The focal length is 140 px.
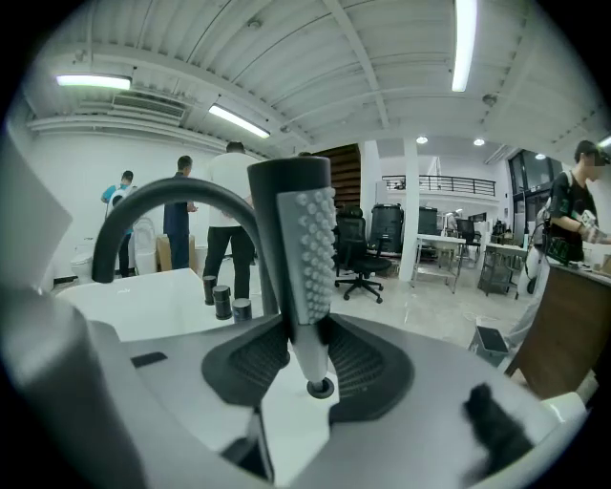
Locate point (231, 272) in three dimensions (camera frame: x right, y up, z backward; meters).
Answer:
(-1.447, -0.538, -2.486)

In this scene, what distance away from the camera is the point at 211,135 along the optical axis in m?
2.492

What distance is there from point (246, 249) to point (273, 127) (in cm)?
282.2

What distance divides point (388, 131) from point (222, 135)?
3.524m

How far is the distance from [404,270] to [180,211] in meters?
3.226

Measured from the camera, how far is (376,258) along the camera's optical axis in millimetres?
1804

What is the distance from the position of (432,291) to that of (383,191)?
10.391ft

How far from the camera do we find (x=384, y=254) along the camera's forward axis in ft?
8.724

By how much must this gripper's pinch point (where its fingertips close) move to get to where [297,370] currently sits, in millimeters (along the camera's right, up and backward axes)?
(-13, -174, -103)

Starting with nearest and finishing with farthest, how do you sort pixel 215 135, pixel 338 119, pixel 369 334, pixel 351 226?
pixel 369 334 → pixel 351 226 → pixel 338 119 → pixel 215 135

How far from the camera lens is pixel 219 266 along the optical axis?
1222 millimetres

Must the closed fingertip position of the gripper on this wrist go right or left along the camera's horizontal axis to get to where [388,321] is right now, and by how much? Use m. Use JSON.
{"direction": "right", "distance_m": 0.769}

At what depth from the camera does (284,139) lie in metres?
3.004

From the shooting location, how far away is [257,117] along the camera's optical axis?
2.169 meters

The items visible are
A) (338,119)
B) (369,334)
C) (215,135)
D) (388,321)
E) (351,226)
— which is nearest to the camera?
(369,334)

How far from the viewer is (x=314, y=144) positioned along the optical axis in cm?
287.0

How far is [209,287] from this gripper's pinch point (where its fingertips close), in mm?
415

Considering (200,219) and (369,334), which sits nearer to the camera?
(369,334)

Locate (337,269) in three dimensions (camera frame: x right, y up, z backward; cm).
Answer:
(49.4, -44.1, -240.9)

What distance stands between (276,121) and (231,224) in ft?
7.605

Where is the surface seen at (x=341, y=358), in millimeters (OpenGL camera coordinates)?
(19, -68, -71)

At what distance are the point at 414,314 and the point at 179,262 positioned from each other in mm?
2598

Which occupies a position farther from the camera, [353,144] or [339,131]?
[353,144]

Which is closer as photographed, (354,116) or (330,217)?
(330,217)

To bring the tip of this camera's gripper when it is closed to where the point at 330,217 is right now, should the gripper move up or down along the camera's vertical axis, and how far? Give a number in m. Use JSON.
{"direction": "up", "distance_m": 0.065}

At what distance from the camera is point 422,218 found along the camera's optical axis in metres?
2.250

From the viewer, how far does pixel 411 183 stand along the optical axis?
6.528ft
